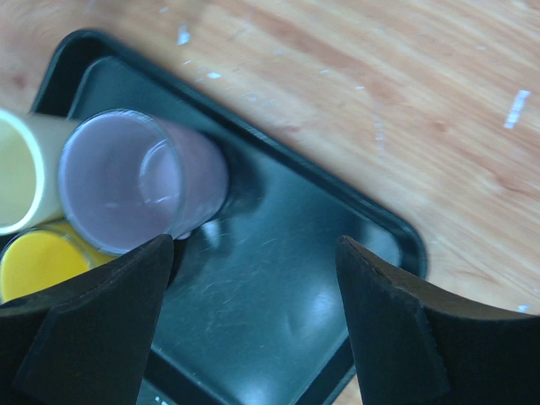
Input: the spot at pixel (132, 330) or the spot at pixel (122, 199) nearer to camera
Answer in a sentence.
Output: Comparing how far the spot at pixel (132, 330) and the spot at pixel (122, 199) are from the camera, the nearer is the spot at pixel (132, 330).
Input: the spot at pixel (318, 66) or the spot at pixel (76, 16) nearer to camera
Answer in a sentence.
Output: Comparing how far the spot at pixel (318, 66) and the spot at pixel (76, 16) are from the camera, the nearer is the spot at pixel (318, 66).
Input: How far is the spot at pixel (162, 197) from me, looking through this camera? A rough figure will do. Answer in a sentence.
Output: Seen from the camera, the spot at pixel (162, 197) lies at a depth of 28 centimeters.
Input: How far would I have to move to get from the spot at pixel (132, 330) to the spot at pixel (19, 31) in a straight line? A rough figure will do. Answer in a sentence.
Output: distance from the spot at pixel (132, 330) to the spot at pixel (19, 31) is roughly 34 centimeters
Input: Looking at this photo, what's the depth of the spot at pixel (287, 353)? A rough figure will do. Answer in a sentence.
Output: The spot at pixel (287, 353) appears at a camera distance of 28 centimeters.
